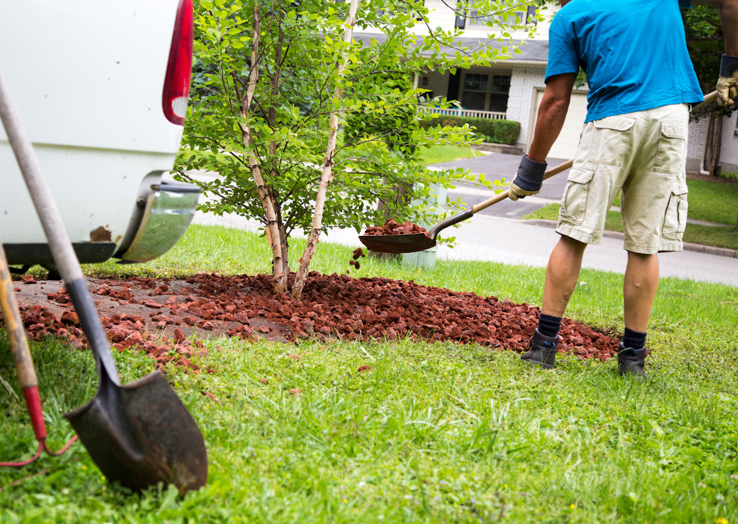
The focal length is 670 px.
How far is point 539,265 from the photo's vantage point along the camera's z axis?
8070 millimetres

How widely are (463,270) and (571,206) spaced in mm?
3152

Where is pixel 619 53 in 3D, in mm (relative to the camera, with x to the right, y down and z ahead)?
(1164, -971, 3104)

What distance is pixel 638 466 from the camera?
7.31ft

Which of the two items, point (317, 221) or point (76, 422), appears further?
point (317, 221)

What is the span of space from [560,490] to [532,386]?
3.21 ft

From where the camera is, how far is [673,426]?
2.66 metres

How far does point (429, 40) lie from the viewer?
152 inches

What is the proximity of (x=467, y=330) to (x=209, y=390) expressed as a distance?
183cm

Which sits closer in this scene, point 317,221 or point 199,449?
point 199,449

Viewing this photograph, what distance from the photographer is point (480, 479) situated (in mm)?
2008

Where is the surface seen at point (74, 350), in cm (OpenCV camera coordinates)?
(-122, 36, 275)

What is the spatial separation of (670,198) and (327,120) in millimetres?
2006

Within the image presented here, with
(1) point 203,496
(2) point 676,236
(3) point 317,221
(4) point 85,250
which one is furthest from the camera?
(3) point 317,221

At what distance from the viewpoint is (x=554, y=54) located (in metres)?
3.24

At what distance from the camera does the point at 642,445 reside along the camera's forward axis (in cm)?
246

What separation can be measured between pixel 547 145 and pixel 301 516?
2324mm

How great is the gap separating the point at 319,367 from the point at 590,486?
1257mm

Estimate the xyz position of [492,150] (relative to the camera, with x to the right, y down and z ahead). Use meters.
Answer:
(4.92, -4.41, 26.52)

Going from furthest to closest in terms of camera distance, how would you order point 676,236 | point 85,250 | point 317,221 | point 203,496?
point 317,221
point 676,236
point 85,250
point 203,496

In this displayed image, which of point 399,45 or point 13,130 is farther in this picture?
point 399,45

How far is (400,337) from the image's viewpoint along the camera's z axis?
3.64m

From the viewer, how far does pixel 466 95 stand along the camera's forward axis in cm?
3180
